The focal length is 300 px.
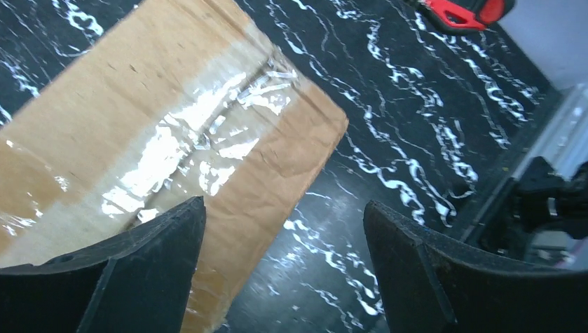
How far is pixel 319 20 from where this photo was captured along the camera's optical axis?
0.446 metres

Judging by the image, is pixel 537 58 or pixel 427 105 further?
pixel 537 58

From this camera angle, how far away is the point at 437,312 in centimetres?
7.7

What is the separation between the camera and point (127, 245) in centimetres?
8.6

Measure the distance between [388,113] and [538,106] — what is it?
304mm

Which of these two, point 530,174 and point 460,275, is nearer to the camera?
point 460,275

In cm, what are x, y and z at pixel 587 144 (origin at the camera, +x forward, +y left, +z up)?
(54.6, -52.4, 3.9)

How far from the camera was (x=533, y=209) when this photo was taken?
17.30 inches

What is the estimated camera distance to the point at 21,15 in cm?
34.0

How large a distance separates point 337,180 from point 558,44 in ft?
1.584

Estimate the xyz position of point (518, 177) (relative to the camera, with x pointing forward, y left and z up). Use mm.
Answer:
(486, -359, -18)

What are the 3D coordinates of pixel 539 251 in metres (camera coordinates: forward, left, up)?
(0.472, -0.383, -0.132)

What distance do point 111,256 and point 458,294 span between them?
0.280 ft

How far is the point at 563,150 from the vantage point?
1.735ft

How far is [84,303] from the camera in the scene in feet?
0.203

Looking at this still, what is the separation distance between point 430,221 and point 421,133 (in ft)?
0.428

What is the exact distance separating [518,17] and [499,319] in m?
0.679

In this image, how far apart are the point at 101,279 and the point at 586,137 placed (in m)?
0.747

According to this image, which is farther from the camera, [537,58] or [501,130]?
[537,58]

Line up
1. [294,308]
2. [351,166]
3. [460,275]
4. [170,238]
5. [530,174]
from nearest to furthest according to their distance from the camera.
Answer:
[460,275] < [170,238] < [294,308] < [351,166] < [530,174]

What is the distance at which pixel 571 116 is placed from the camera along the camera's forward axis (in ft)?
1.795

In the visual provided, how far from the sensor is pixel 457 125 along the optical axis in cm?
47.8

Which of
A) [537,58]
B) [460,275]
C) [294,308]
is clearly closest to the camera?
[460,275]
